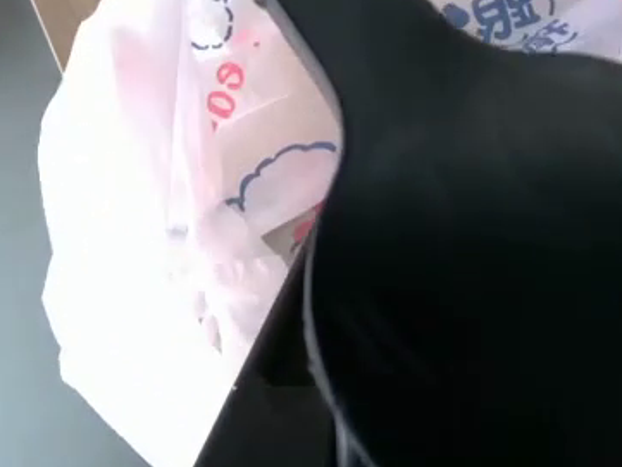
Q: Give me the range from the camera to the bag at pixel (142,207). A rough figure will do.
A: 17 centimetres
Q: Which is the more faraway one, point (261,133) or point (133,119)?
A: Point (261,133)
Q: Depth check: is point (228,87) in front of point (109,116) from the camera's point of view?
A: No
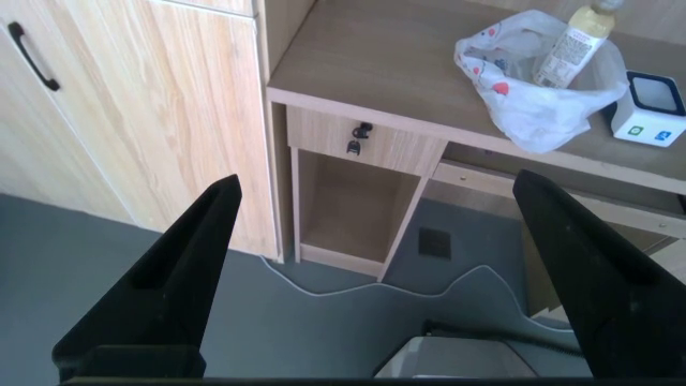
Q: Give me the range from the camera to the bag at pixel (536,91). A rough figure will do.
A: 52 centimetres
Q: Which is the more faraway one, point (629,139) or the open nook at pixel (354,204)?
A: The open nook at pixel (354,204)
Q: Depth check: is point (375,322) in front of point (473,238) from the camera's point of view?
A: Yes
